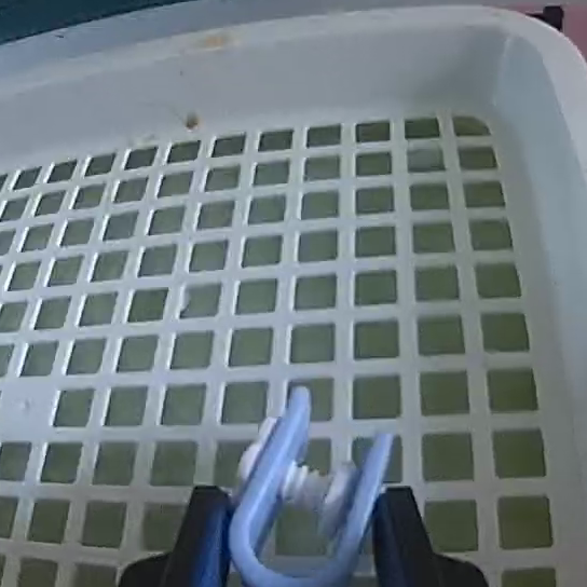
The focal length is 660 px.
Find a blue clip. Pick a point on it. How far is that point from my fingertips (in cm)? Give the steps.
Where the fingertips would meet: pixel (307, 516), depth ≈ 12.9 cm
Blue clip: pixel (276, 479), depth ≈ 11.5 cm
Ahead = object depth - fingertip depth = 11.5 - 12.9 = -1.4 cm
Right of the fingertips ≈ -0.6 cm
Down from the fingertips ≈ -1.1 cm
Straight-line distance = sqrt(ahead^2 + right^2 + down^2) = sqrt((-1.4)^2 + (-0.6)^2 + (-1.1)^2) = 1.9 cm
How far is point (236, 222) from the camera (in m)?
0.190
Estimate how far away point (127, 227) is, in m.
0.198
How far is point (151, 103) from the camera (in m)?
0.217
